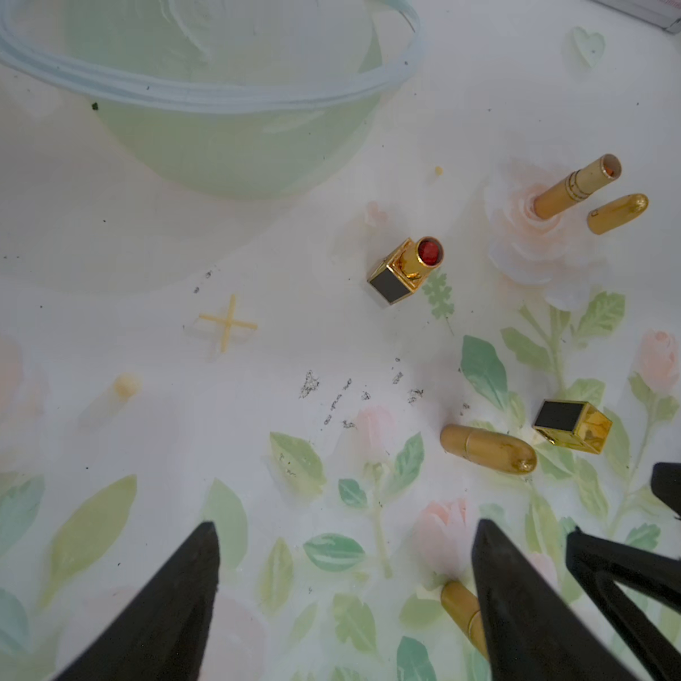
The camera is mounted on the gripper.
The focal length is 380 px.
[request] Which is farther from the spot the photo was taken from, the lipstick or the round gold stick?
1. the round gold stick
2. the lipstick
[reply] 1
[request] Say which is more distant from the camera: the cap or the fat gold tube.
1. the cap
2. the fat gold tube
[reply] 1
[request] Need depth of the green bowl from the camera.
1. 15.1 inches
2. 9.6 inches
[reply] 2
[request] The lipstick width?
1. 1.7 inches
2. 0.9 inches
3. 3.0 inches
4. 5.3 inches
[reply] 2
